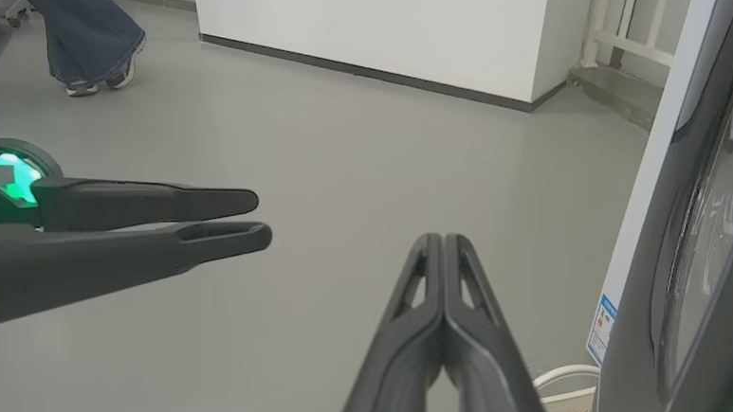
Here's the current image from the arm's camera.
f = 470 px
(1) Who's closer to the camera, the surface at 540,23 or the surface at 297,400?
Solution: the surface at 297,400
(2) Under 0.6 m from the camera, the surface at 449,150? (Y/N)
Solution: N
(3) What distance separates the surface at 376,155 from the camera?
Solution: It's roughly 1.27 m from the lens.
(4) Which is nearer to us in this shot, the surface at 609,179 or the surface at 473,0?
Solution: It's the surface at 609,179.
(5) Tell me the distance between the camera and the surface at 523,23.
Solution: Maybe 1.54 m.
(6) Taking depth into account, what's the distance between the surface at 376,155 and the surface at 523,23?
Solution: About 0.77 m, straight-line.
(7) Now find how far the surface at 449,150 is from the surface at 473,0.
Solution: That's roughly 0.69 m.
